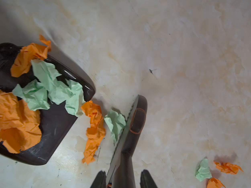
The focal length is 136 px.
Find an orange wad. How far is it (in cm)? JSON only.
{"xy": [94, 130], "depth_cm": 24.8}
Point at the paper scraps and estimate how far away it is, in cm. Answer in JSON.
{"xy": [10, 115], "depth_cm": 20.0}
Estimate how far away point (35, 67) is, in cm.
20.2
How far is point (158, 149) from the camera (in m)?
0.311
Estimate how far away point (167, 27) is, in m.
0.269
